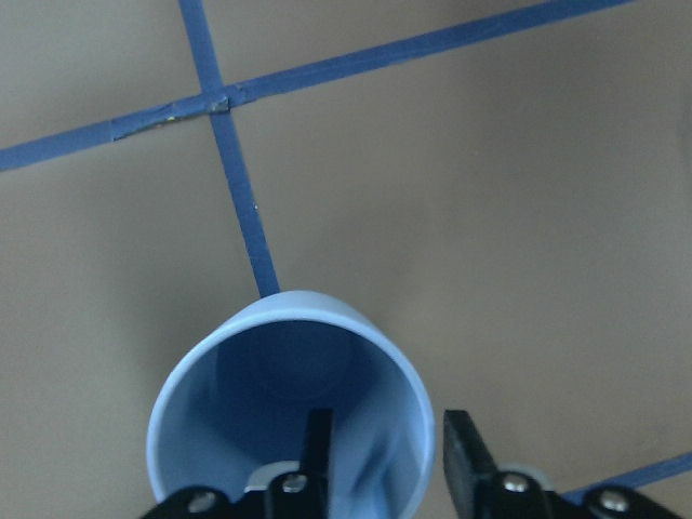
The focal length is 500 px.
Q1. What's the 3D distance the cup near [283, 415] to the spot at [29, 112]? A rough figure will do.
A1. 7 inches

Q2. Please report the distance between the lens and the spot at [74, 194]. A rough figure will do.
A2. 9 inches

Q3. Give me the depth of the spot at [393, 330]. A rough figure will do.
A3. 10 inches

